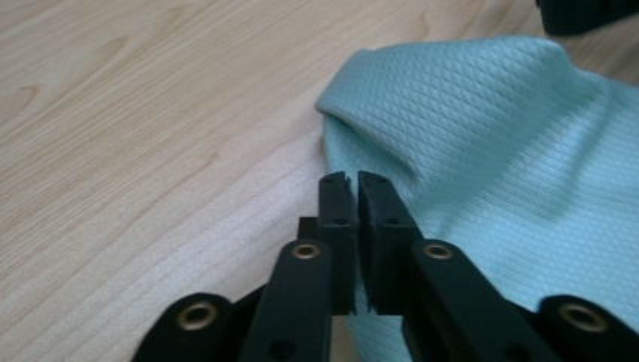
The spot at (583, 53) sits 16.5 centimetres from the camera.
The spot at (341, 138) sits 12.9 centimetres from the camera.
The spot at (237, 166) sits 14.3 centimetres from the camera.
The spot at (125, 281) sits 12.5 centimetres from the camera.
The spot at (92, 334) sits 11.7 centimetres from the camera.
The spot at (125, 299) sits 12.2 centimetres from the camera.
